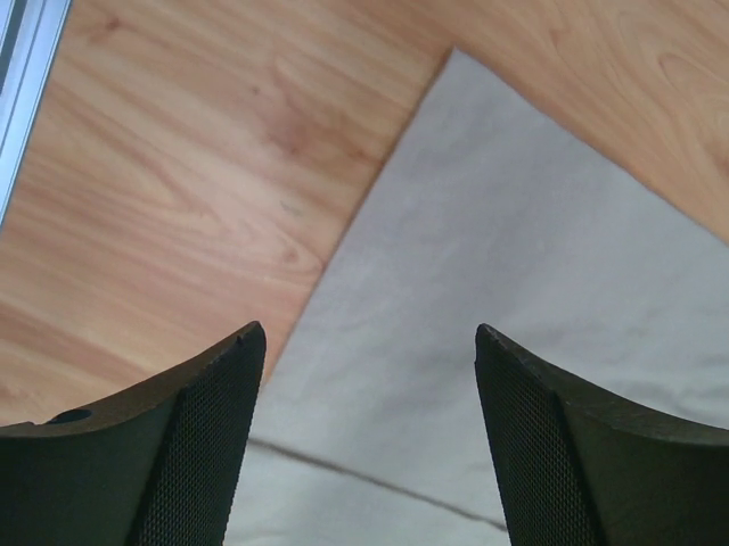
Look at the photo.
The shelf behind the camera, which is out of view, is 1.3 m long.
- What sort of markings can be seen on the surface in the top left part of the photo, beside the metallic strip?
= It has a wood grain pattern with streaks and a few darker knots.
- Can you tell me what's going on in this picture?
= A pale grey cloth with a crease or fold line lies on a wooden surface, seen from above between two dark gripper fingers, with a strip of metallic-looking edging at the upper left.
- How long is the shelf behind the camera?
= The shelf behind the camera is 1.3 m long.
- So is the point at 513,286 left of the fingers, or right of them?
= right
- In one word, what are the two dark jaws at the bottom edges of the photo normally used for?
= Gripping
